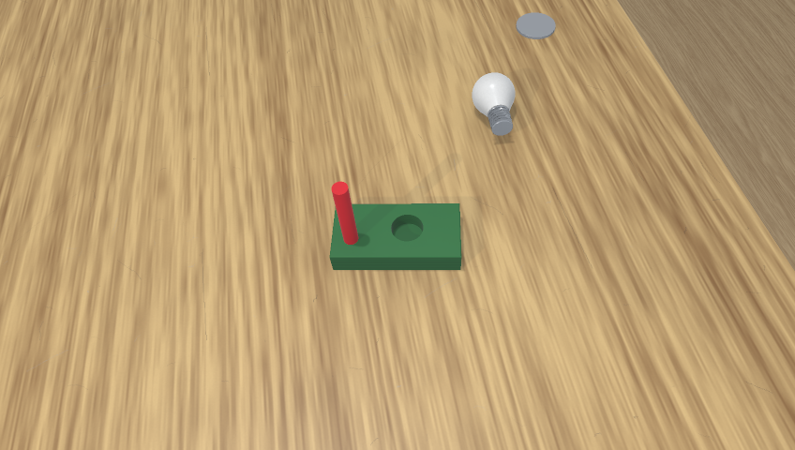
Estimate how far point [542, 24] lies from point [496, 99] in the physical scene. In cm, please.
Around 9.5 cm.
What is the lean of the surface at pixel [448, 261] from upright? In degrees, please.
Around 2 deg.
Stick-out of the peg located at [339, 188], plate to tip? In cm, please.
Around 3.9 cm.
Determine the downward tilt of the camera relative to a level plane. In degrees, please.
Around 56 deg.
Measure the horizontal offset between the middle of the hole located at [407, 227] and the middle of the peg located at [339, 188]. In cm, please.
Around 2.7 cm.
